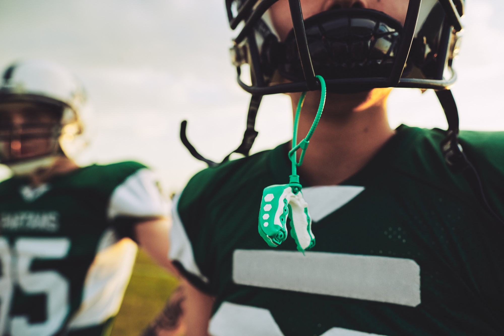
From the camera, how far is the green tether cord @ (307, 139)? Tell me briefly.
Around 406mm.
